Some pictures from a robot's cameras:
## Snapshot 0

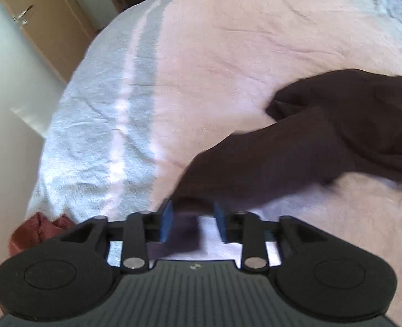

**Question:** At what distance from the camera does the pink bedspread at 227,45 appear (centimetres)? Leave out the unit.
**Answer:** 45.2

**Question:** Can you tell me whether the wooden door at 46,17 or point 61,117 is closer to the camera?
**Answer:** point 61,117

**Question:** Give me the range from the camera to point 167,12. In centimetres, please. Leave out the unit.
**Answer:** 59.9

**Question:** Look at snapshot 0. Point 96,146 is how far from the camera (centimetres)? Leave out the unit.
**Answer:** 38.4

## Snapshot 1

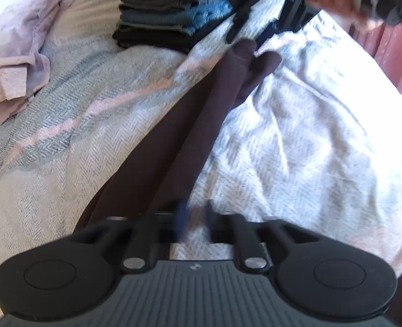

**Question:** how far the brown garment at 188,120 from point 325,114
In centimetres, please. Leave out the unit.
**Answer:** 13.9

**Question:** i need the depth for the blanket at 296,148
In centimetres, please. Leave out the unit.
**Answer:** 17.3

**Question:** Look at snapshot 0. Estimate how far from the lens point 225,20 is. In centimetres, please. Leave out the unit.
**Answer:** 51.8

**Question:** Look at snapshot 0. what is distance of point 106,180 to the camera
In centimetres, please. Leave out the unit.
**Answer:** 32.9

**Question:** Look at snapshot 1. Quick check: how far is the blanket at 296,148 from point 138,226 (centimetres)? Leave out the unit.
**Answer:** 14.8

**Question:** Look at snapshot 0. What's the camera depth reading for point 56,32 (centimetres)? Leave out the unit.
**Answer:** 119.3

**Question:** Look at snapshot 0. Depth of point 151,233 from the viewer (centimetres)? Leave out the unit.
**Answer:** 9.7

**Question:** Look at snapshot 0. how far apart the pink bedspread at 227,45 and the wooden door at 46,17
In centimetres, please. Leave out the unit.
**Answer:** 172.9

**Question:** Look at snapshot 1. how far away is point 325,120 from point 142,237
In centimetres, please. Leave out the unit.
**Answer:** 18.8

